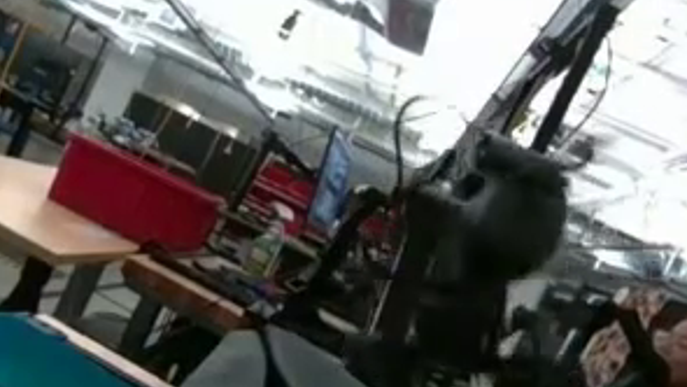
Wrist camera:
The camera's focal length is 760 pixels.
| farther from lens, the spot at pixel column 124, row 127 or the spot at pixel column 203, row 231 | The spot at pixel column 124, row 127 |
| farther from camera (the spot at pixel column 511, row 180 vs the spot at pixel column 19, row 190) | The spot at pixel column 19, row 190 |
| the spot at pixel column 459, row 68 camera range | 5.49 m |
